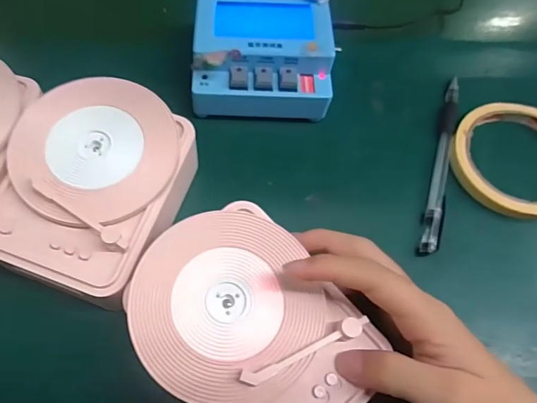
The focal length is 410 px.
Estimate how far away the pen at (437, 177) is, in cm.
29.9
